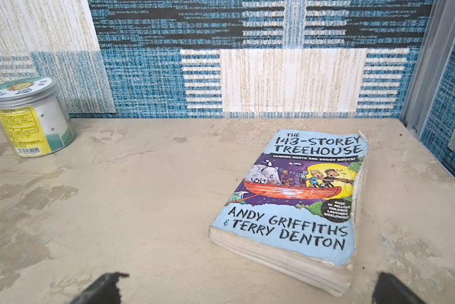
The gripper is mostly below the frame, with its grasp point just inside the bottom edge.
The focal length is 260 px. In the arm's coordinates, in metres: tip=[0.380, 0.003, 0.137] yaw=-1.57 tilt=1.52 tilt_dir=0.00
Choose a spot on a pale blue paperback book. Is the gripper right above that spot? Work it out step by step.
Pale blue paperback book: pixel (299, 203)
Where the gripper would land: below the picture
Gap right in the picture ~ 0.052 m
Gap up in the picture ~ 0.143 m
Picture right, in the arm's axes = (cos(yaw), sin(yaw)) = (cos(-1.57), sin(-1.57)) = (0.001, -1.000)
Picture up, in the arm's axes = (-sin(yaw), cos(yaw)) = (1.000, 0.001)
Move = gap right * picture right + gap up * picture up = 0.052 * (0.001, -1.000) + 0.143 * (1.000, 0.001) = (0.143, -0.052) m
Goal = tip + move = (0.380, 0.003) + (0.143, -0.052) = (0.523, -0.049) m
Length of the move = sqrt(0.143**2 + (-0.052)**2) = 0.152 m
Lined up (within 0.02 m)? 0.152 >= 0.02, so no
